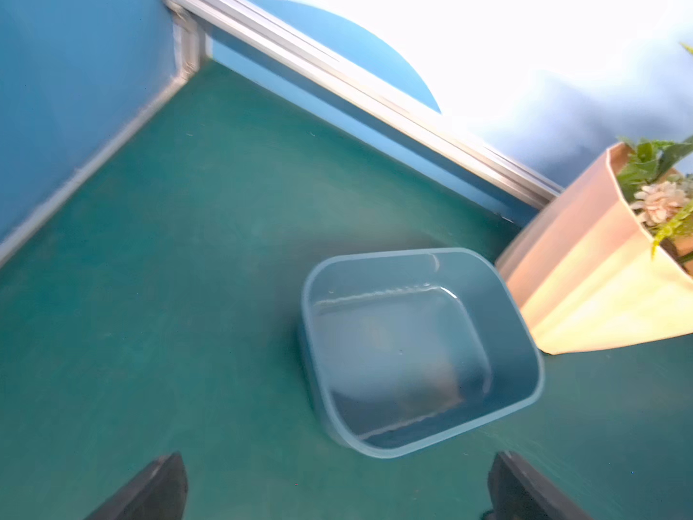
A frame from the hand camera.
Depth reading at the spot at (346, 113) (centimeters)? A rough figure will do. Tell me briefly.
Close to 45 centimeters.
please estimate depth for the spot at (129, 67)
Report lengths in centimeters. A rough figure will do. Tell me briefly.
It's 37 centimeters away.
What's the camera's distance to the spot at (605, 159) (centimeters)? A rough figure will do. Tell me briefly.
32 centimeters, roughly.
Looking at this photo, would you say the spot at (519, 379) is nearer to the camera than the spot at (106, 226)? Yes or no?
no
At what distance from the camera does the spot at (608, 497) appear (centimeters)? A rough figure will do. Tell me briefly.
It's 35 centimeters away.
what is distance between the spot at (114, 151) and the spot at (129, 67)
Report lengths in centimeters. A rough figure will do. Tell me briefly.
The distance is about 11 centimeters.
